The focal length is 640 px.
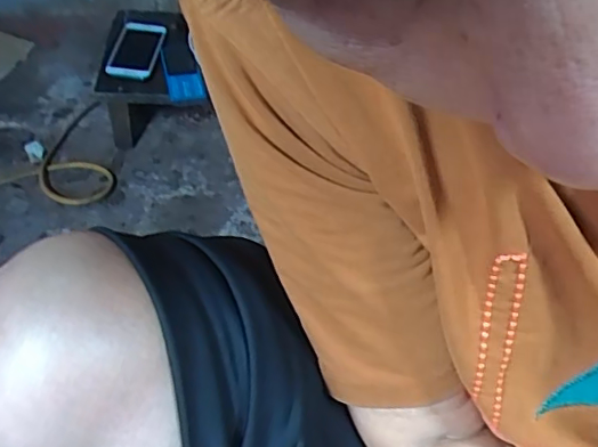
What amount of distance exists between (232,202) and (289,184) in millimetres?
683

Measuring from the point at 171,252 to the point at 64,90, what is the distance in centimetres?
88.1

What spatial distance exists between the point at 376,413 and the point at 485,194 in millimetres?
136

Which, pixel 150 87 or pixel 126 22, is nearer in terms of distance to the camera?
pixel 150 87

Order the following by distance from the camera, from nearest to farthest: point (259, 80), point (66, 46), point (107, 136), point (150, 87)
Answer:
point (259, 80), point (150, 87), point (107, 136), point (66, 46)

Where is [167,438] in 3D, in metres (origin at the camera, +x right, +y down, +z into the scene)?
(-0.053, 0.086, 0.256)

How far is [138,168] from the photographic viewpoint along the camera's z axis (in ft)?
3.140

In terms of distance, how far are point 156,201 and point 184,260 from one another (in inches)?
25.14

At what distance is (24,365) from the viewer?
0.228 metres

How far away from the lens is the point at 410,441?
31.2cm

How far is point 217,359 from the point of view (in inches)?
10.63

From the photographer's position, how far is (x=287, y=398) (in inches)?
10.97

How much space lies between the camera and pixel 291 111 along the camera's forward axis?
22.0 centimetres

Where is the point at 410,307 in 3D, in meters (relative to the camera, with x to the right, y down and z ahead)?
(0.046, 0.035, 0.264)

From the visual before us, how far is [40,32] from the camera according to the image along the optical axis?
1.165 m

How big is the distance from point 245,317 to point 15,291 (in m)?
0.094

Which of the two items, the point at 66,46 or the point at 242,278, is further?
the point at 66,46

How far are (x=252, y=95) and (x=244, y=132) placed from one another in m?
0.017

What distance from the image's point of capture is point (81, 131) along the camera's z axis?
3.296 feet

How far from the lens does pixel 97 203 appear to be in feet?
2.909

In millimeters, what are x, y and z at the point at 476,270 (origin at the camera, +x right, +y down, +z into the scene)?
(66, 18, 239)

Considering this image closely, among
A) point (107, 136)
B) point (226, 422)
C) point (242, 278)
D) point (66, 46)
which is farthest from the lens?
point (66, 46)

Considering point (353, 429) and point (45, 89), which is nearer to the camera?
point (353, 429)
